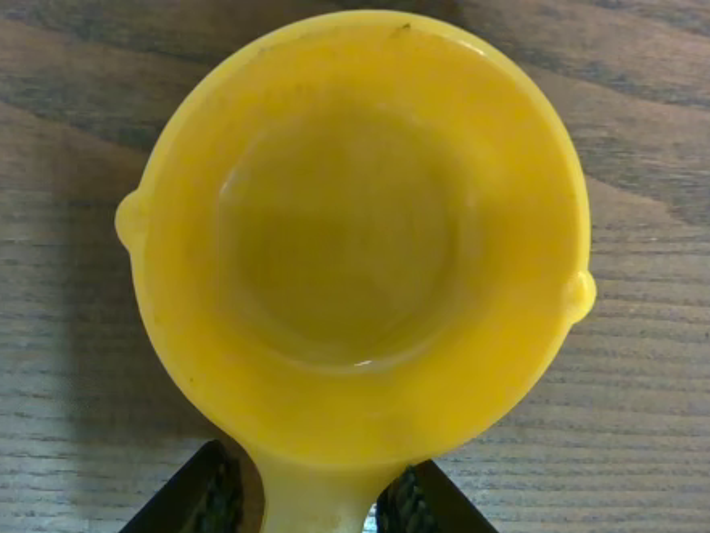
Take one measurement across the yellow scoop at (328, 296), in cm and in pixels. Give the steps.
Physical size ≈ 6.6 cm
Edge pixels: (166, 366), (583, 189)
Size in the image = √((583 − 166)² + (366 − 189)²) = 453 px
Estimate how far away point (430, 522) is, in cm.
6.9
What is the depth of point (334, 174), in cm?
9.3
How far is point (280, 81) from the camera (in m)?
0.08
